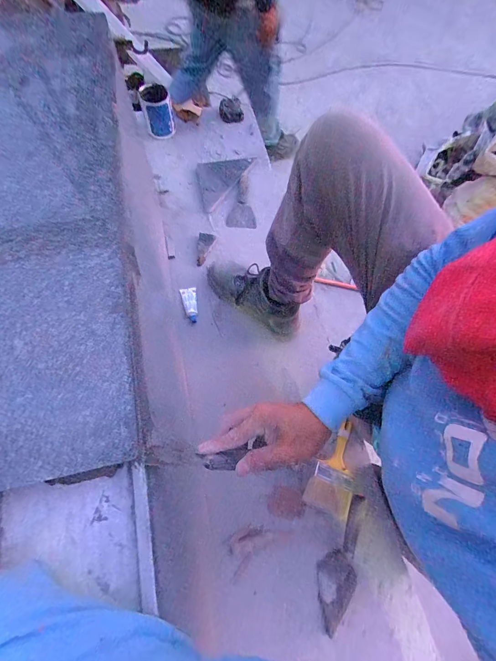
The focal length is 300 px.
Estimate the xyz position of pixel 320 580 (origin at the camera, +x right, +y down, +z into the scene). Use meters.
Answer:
(0.164, 0.568, 0.673)

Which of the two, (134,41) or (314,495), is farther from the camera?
(134,41)

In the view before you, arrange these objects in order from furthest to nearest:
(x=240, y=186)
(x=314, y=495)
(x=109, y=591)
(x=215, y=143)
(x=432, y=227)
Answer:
(x=215, y=143), (x=240, y=186), (x=314, y=495), (x=432, y=227), (x=109, y=591)

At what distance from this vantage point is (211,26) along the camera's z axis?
1137 millimetres

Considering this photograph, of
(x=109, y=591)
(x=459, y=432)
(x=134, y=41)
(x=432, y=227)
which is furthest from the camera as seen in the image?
(x=134, y=41)

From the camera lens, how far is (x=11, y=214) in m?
0.40

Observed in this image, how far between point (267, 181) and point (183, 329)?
2.035 feet

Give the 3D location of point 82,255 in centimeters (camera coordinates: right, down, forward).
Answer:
(-20.9, -9.5, 37.3)

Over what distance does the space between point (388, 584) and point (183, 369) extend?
2.428 feet

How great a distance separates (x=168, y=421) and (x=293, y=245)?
1.642 ft

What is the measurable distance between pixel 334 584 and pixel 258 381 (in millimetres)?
494

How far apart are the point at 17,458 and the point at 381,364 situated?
397mm

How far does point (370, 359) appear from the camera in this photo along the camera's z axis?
0.35 metres

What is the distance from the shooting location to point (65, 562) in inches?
11.93

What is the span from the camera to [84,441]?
298 millimetres

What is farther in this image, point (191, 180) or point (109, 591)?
point (191, 180)

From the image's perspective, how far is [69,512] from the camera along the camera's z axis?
1.045 feet

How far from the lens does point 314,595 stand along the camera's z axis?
0.67 m

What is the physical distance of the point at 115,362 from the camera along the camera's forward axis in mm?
327

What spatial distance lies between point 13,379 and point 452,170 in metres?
2.75

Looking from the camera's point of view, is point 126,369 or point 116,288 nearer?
point 126,369

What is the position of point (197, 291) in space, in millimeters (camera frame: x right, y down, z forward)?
(-152, -119, 894)

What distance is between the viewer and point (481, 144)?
77.36 inches
